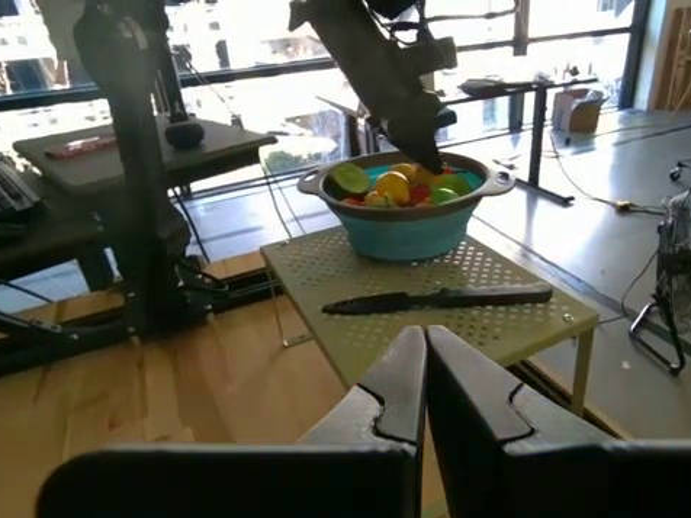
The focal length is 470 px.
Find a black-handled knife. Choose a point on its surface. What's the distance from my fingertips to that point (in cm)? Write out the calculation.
Where the fingertips would meet: pixel (431, 341), depth ≈ 10.9 cm
Black-handled knife: pixel (516, 295), depth ≈ 43.8 cm
Ahead = object depth - fingertip depth = 43.8 - 10.9 = 32.9 cm
Right of the fingertips ≈ 11.1 cm
Down from the fingertips ≈ 1.3 cm
Total distance = sqrt(ahead^2 + right^2 + down^2) = sqrt(32.9^2 + 11.1^2 + 1.3^2) = 34.7 cm
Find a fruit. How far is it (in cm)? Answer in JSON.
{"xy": [452, 195], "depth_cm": 49.9}
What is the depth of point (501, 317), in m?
0.423
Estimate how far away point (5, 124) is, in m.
3.007
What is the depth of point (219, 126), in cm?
121.5
